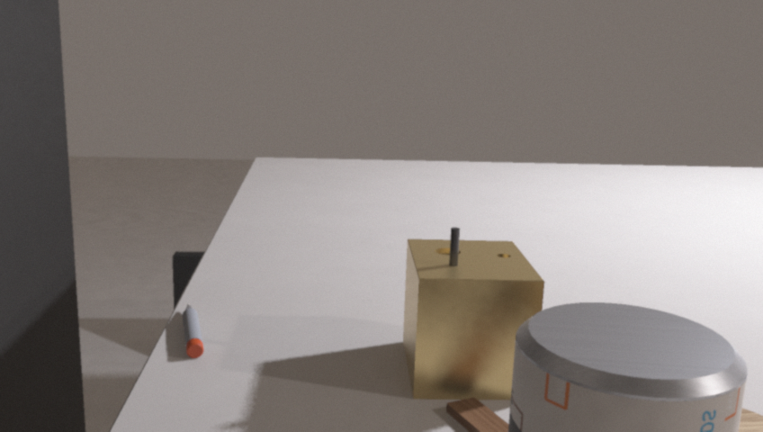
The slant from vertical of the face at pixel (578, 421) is 0 deg.
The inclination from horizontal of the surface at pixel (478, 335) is 90 deg.
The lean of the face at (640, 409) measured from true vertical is 0 deg.
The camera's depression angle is 13 deg.
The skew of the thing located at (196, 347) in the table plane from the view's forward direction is 17 deg.
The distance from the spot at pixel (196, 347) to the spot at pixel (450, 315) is 6.6 inches.
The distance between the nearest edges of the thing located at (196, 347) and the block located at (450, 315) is 5.1 inches.
